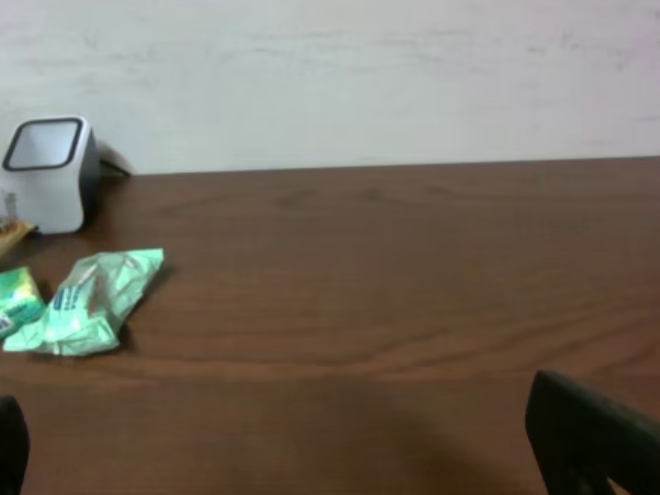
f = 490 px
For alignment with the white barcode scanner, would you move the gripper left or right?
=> left
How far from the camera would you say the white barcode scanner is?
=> about 18.5 in
